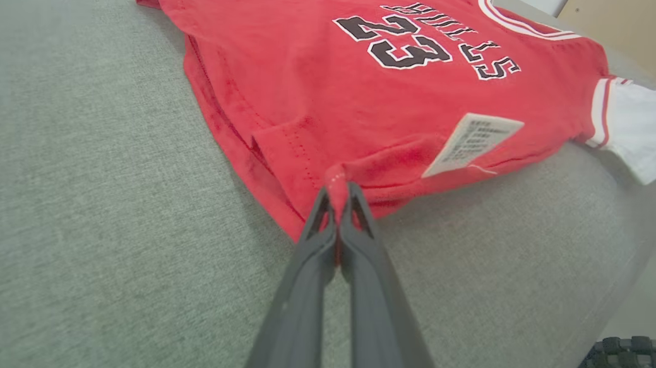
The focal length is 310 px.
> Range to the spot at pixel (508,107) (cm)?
About 25.3 centimeters from the camera.
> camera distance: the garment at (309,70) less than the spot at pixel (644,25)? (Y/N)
Y
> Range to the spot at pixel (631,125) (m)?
Close to 0.259 meters.
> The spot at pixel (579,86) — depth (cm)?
Its depth is about 30.0 centimeters.
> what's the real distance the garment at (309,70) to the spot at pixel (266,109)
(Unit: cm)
About 5.8 centimeters, straight-line.
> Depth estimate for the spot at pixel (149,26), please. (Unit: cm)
24.4 centimeters or so.
